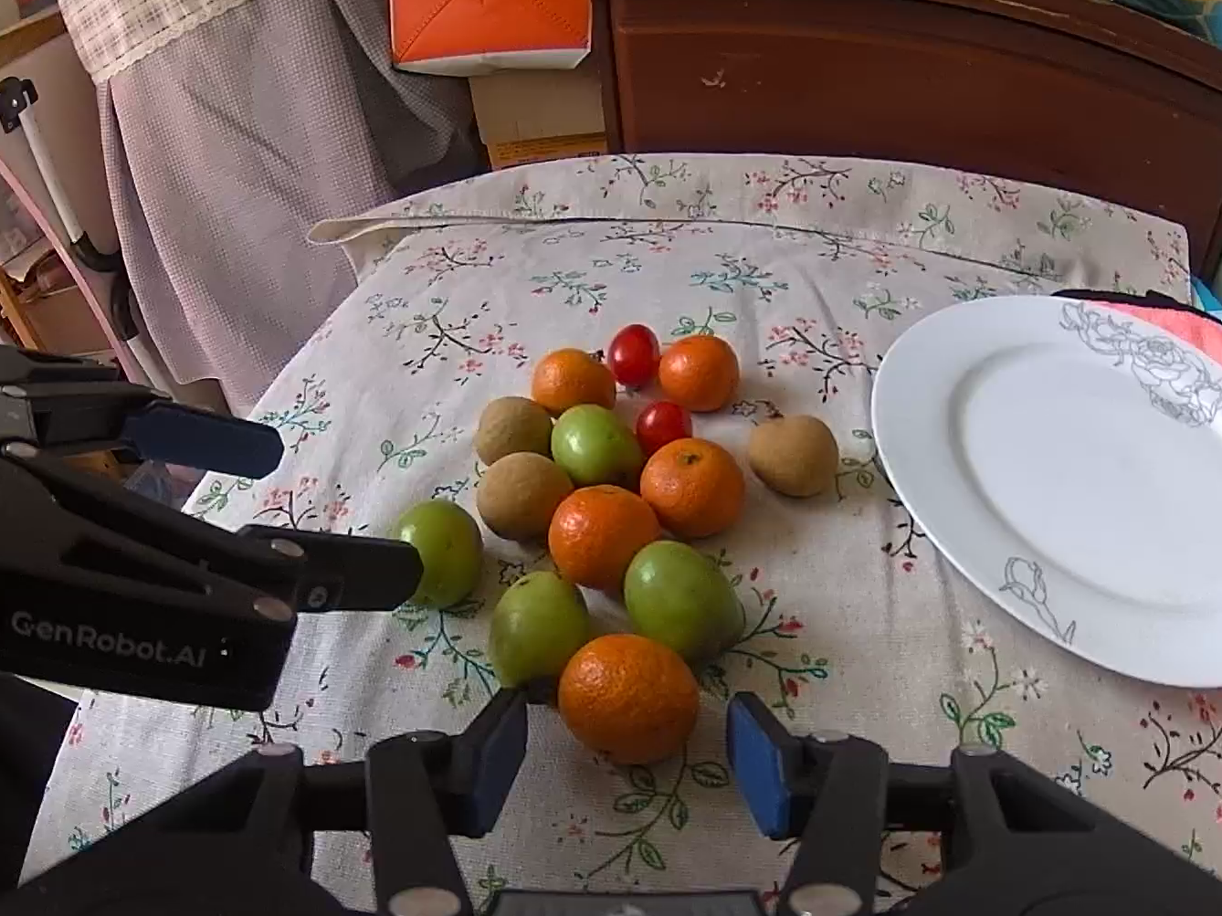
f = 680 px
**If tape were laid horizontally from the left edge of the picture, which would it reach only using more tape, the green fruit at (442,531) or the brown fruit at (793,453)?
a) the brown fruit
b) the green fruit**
a)

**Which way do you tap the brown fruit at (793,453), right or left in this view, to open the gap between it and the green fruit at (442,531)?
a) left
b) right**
b)

